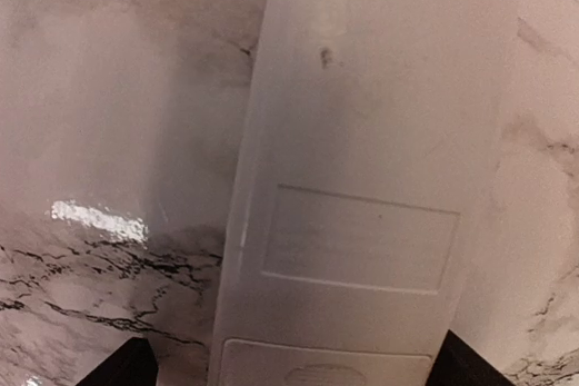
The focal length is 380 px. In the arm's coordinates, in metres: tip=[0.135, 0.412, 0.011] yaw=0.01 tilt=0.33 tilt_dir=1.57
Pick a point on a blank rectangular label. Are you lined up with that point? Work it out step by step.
Blank rectangular label: pixel (328, 238)
Spot straight below the gripper: (289, 350)
Error right in the image ~ 0.006 m
Error up in the image ~ 0.039 m
Image right, in the arm's axes = (cos(yaw), sin(yaw)) = (cos(0.01), sin(0.01)) = (1.000, 0.010)
Image up, in the arm's axes = (-sin(yaw), cos(yaw)) = (-0.010, 1.000)
Move = error right * image right + error up * image up = 0.006 * (1.000, 0.010) + 0.039 * (-0.010, 1.000) = (0.006, 0.039) m
New position = tip + move = (0.135, 0.412) + (0.006, 0.039) = (0.141, 0.451) m
Length of the move = sqrt(0.006**2 + 0.039**2) = 0.039 m
Lined up (within 0.02 m)? 0.039 >= 0.02, so no
